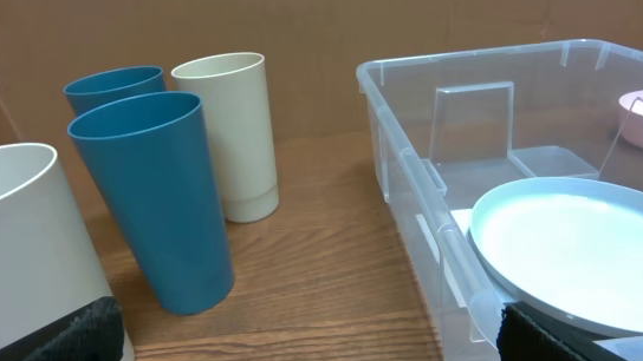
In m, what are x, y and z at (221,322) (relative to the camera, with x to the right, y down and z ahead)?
(-0.081, 0.115, 0.307)

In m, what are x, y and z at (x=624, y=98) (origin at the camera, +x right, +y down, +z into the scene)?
(0.310, -0.084, 0.395)

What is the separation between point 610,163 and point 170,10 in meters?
0.571

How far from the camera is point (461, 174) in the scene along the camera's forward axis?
46.2 cm

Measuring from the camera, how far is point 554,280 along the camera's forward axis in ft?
0.949

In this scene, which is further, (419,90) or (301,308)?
(419,90)

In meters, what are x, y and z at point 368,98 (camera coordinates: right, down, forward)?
(0.042, -0.074, 0.346)

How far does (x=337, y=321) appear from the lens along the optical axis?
0.298 m

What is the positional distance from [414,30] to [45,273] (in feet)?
1.722

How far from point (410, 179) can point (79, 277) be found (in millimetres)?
198

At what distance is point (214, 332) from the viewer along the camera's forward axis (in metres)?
0.300

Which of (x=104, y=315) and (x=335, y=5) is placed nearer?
(x=104, y=315)

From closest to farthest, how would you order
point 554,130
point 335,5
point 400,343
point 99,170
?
point 99,170 < point 400,343 < point 554,130 < point 335,5

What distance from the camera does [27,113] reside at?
1.882 ft

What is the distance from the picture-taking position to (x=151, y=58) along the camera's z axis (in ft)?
1.793

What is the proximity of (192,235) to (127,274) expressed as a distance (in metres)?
0.139

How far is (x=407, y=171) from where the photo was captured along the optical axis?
22.3 cm

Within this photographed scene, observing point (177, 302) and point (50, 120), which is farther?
point (50, 120)

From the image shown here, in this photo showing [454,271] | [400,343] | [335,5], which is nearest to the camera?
[454,271]

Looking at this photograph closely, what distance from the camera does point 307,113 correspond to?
607 mm

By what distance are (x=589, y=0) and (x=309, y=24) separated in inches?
15.87

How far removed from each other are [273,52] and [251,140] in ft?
0.764

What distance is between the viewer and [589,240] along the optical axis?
0.311 meters
